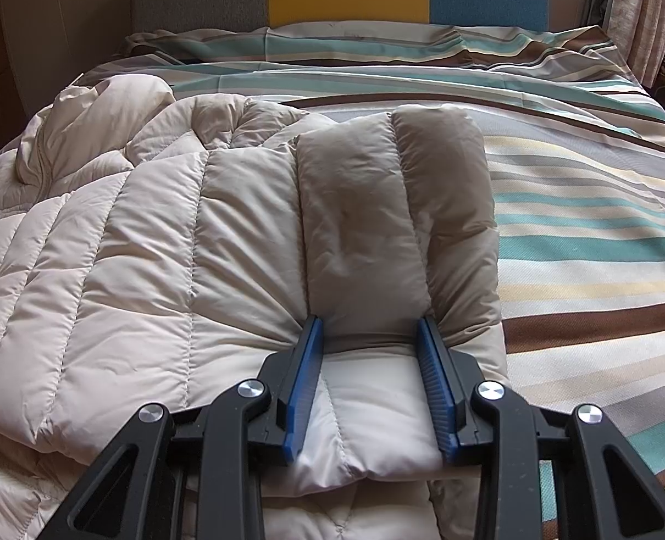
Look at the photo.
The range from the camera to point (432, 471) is 0.071 m.
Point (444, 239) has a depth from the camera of 0.113 m.
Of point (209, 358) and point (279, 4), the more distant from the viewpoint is point (279, 4).
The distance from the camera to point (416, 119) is 0.120 m.
